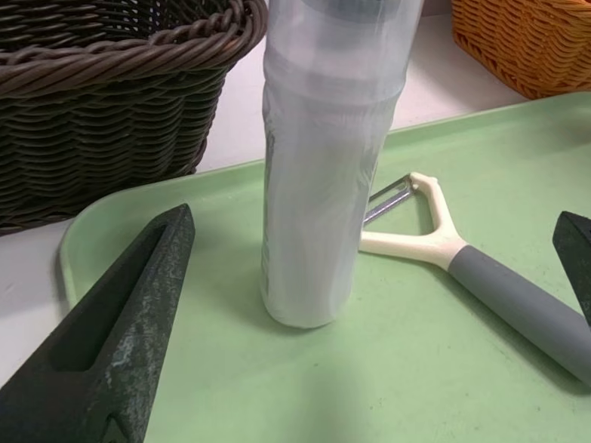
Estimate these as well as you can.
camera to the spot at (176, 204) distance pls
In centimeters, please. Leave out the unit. 25
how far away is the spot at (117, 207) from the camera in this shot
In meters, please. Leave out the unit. 0.23
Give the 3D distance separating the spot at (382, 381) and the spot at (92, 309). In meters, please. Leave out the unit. 0.13
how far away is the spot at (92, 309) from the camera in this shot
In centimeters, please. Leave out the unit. 9
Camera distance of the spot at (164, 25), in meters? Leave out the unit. 0.29
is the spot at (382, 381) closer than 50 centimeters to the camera Yes
